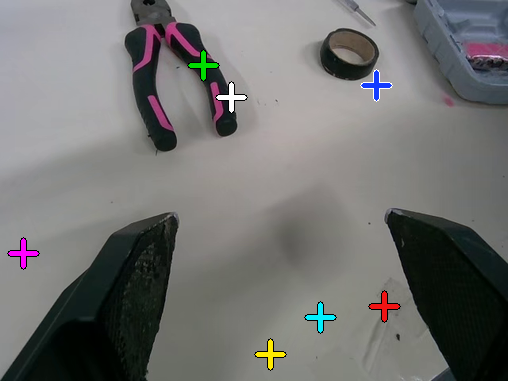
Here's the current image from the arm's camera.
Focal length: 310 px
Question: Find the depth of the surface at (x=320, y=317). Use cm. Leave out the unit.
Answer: 12.6

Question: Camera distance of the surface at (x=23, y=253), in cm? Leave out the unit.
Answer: 12.1

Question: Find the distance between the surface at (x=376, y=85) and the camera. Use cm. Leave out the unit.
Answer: 20.3

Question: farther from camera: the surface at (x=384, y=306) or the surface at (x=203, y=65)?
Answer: surface at (x=203, y=65)

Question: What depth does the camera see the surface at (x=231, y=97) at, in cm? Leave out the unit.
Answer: 17.9

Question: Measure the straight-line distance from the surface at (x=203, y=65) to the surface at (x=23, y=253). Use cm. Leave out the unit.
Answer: 12.4

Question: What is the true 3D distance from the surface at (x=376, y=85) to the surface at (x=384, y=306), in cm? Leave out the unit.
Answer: 14.0

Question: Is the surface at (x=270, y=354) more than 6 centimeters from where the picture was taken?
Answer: Yes.

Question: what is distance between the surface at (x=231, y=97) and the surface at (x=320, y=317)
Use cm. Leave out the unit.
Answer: 12.5

